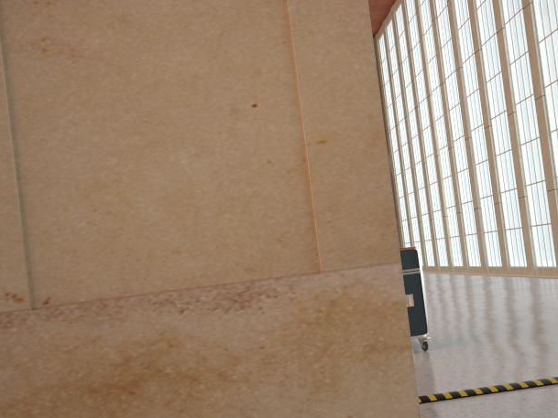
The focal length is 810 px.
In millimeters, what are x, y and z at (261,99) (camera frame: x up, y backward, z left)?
(746, -5554, 116)

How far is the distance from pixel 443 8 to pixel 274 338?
39.2m

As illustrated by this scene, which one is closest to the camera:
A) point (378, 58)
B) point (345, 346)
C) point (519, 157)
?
point (345, 346)

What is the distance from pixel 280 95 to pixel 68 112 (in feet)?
4.66

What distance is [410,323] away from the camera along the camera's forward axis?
458 inches

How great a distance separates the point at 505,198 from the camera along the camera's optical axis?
35.6m

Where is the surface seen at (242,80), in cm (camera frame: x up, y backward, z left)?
(87, -556, 25)

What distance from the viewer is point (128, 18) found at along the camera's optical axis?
219 inches

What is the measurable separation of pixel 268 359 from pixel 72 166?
1827 millimetres

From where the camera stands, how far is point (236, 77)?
5.56m

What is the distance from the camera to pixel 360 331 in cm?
544

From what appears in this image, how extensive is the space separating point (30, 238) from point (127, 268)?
2.17 feet

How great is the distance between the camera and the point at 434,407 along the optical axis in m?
7.59

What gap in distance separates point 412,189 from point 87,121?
4992cm

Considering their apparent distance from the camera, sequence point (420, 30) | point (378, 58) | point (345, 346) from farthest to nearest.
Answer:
point (378, 58) > point (420, 30) > point (345, 346)

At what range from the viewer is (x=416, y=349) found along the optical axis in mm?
11918

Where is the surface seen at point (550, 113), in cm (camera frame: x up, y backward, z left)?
(351, -2955, -999)

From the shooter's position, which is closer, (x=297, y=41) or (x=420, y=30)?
(x=297, y=41)

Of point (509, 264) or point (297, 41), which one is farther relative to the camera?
point (509, 264)

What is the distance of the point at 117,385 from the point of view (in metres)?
5.35

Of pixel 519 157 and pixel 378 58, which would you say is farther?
pixel 378 58

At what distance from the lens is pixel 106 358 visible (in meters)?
5.36

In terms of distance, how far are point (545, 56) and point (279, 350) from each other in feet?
87.7
